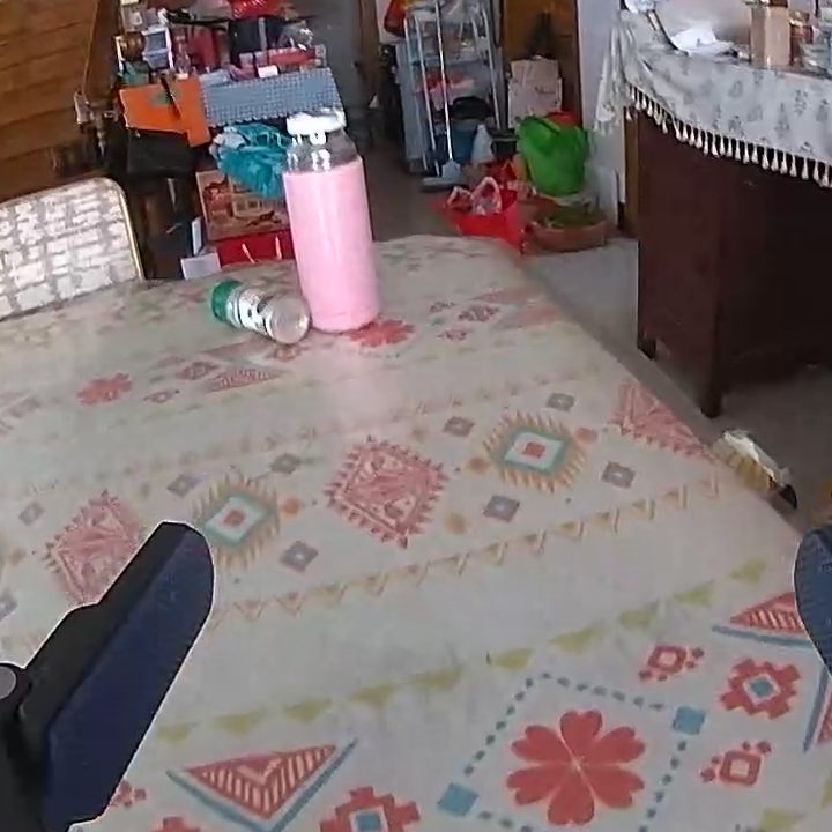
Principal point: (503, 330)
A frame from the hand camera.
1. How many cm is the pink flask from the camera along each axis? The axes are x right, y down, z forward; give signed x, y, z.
(-14.5, -11.7, 55.1)
